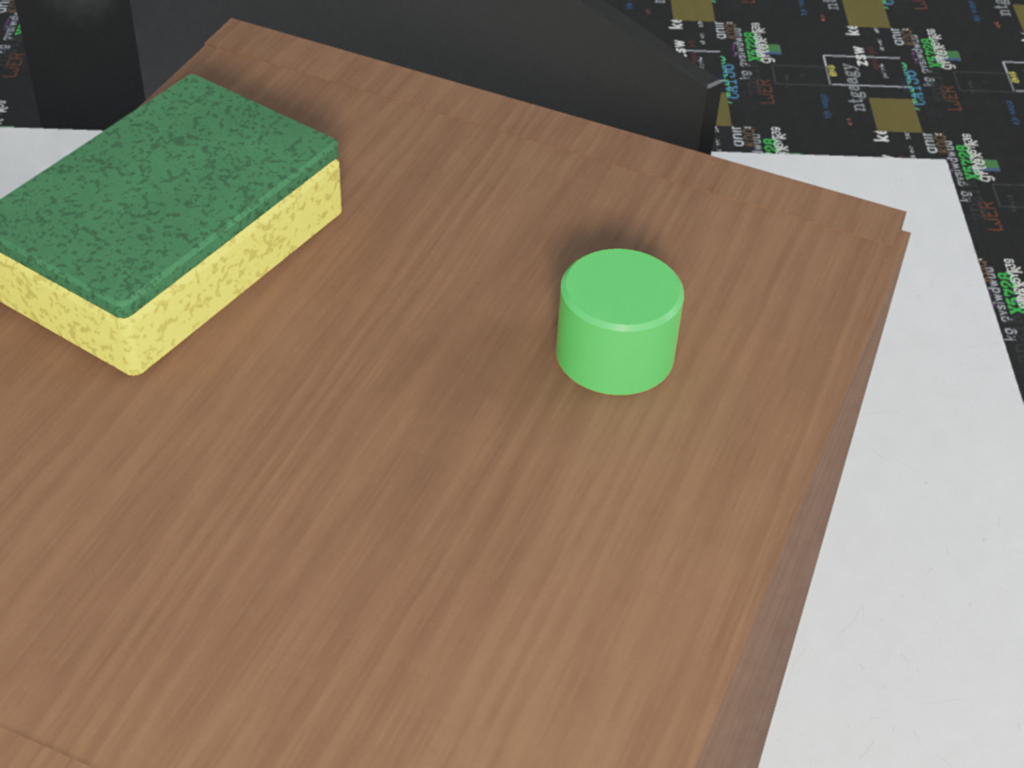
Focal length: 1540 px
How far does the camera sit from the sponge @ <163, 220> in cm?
40.7 centimeters.
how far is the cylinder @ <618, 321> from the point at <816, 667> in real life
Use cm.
60.4 centimeters.
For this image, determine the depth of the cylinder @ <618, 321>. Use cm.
38.9 centimeters.
